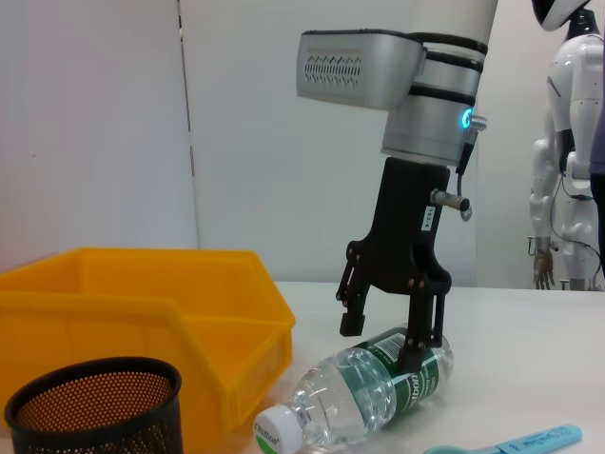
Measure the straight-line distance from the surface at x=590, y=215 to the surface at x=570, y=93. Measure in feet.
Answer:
1.4
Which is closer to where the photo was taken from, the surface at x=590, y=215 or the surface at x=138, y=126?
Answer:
surface at x=138, y=126
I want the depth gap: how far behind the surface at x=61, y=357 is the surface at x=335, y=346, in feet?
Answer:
0.6
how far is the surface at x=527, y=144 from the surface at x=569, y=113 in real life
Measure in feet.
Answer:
2.0
